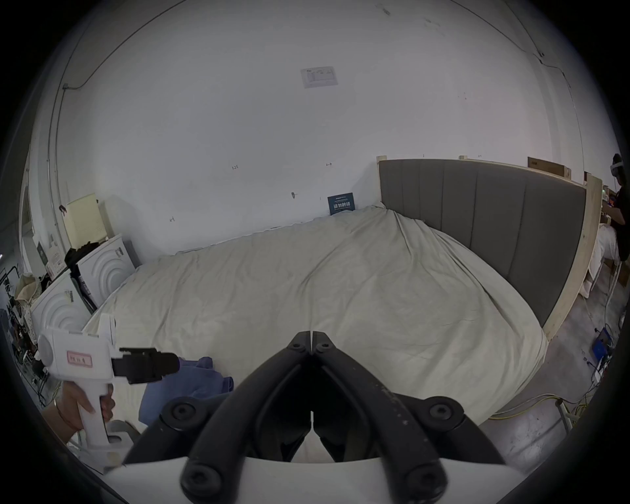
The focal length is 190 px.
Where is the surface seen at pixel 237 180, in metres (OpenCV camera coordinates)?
(-0.519, -0.480, 1.109)

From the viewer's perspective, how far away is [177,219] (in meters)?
1.160

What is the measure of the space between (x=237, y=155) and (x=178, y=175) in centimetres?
47.6

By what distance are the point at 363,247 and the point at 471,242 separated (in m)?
0.375

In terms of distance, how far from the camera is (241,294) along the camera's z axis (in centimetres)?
56.0

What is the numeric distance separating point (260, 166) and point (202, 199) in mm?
474

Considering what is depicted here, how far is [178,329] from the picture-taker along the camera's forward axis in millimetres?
435

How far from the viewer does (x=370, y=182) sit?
1.191 meters

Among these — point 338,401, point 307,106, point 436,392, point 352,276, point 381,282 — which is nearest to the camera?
point 338,401

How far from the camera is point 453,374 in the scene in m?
0.216

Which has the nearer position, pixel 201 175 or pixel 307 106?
pixel 307 106

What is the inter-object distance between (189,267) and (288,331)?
29.70 inches

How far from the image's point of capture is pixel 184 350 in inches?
14.50

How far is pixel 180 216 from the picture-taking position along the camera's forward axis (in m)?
1.155

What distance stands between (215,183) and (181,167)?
31.2 centimetres

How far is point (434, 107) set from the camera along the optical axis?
95.3 centimetres

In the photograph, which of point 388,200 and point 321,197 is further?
point 321,197

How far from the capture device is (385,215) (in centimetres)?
90.7

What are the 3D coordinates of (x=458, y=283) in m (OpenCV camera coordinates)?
(0.376, 0.082, 0.390)

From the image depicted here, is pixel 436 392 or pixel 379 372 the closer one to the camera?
pixel 436 392

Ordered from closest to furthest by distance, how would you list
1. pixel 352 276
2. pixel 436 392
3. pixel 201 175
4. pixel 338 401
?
1. pixel 338 401
2. pixel 436 392
3. pixel 352 276
4. pixel 201 175

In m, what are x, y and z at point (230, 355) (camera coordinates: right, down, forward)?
(-0.196, 0.236, 0.359)

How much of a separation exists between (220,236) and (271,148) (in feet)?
2.353
